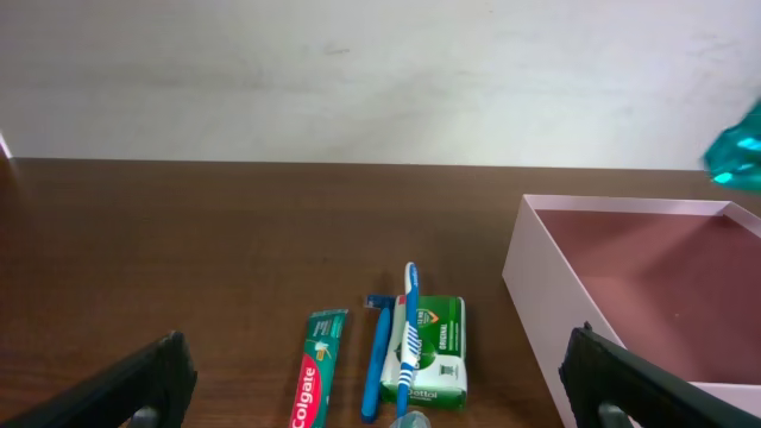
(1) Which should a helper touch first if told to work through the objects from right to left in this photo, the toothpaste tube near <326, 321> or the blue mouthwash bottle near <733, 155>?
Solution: The blue mouthwash bottle
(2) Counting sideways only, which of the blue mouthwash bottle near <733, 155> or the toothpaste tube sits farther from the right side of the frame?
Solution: The toothpaste tube
